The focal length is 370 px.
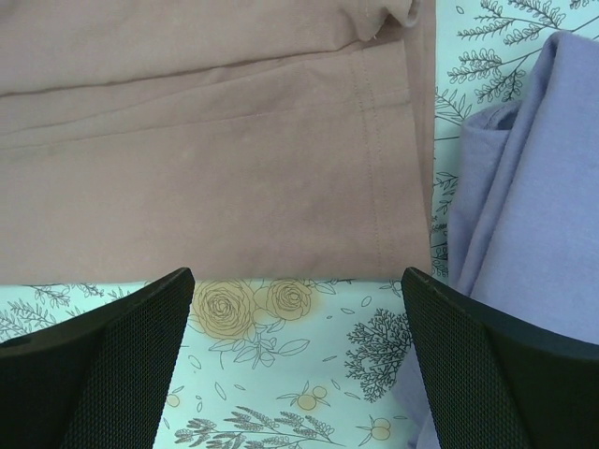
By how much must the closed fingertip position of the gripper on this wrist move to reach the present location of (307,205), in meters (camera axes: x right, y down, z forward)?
(0.006, -0.032, 0.055)

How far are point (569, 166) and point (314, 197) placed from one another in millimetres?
114

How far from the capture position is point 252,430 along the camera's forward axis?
233 mm

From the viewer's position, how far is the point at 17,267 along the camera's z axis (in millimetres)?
242

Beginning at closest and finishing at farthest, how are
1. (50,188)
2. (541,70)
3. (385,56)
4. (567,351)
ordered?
(567,351) → (541,70) → (385,56) → (50,188)

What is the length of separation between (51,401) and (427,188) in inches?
6.96

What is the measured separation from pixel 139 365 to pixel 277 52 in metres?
0.164

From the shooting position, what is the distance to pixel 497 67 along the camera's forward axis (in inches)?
7.03

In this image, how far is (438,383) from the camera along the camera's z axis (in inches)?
4.34

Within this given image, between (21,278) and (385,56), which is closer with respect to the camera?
(385,56)

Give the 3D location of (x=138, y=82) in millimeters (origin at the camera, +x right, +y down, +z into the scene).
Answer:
(-93, -84, 209)

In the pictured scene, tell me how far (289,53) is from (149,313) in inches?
5.92

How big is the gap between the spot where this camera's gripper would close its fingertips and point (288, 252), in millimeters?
62

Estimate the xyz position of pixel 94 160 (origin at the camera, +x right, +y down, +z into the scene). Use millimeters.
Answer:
(-124, -41, 220)

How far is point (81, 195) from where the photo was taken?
226 millimetres

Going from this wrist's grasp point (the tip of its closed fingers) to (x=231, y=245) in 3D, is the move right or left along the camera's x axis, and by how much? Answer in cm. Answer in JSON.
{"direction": "left", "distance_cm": 3.8}

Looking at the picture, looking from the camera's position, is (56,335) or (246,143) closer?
(56,335)

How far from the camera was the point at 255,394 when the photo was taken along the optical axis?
0.750 feet

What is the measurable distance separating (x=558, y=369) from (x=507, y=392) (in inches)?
0.69

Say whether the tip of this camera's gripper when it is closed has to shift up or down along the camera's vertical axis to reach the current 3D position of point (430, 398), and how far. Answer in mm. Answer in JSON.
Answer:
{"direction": "down", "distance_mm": 35}

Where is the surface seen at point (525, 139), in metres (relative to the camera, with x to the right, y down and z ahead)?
(0.089, -0.035, 0.143)

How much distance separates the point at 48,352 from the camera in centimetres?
6.7

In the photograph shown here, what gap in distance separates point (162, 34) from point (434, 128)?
0.157 m

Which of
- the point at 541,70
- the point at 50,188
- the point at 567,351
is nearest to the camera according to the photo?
the point at 567,351

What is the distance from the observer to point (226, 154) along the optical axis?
207mm

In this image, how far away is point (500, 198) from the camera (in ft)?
0.484

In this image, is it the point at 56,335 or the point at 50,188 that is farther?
the point at 50,188
